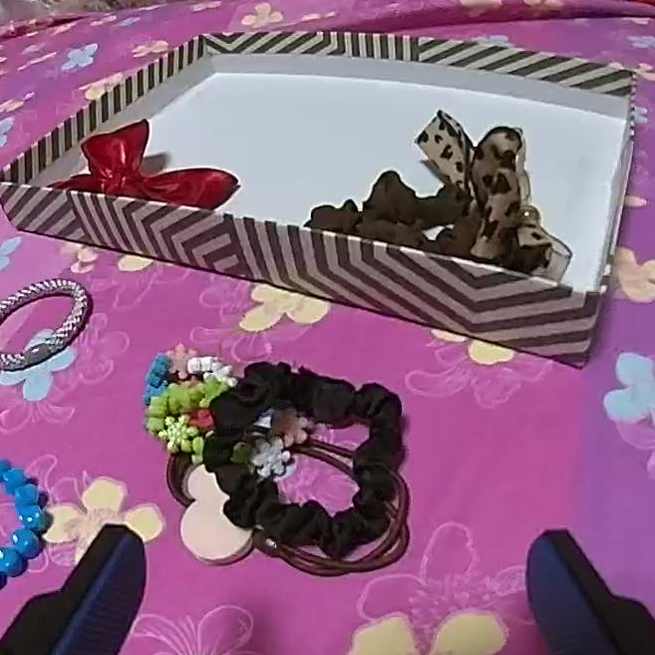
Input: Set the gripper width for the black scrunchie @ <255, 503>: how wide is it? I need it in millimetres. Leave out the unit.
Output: 58
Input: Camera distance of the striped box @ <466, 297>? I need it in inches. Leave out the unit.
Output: 8.3
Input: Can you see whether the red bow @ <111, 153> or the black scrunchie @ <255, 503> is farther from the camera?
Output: red bow
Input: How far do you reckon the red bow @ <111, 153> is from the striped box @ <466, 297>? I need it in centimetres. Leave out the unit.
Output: 23.2
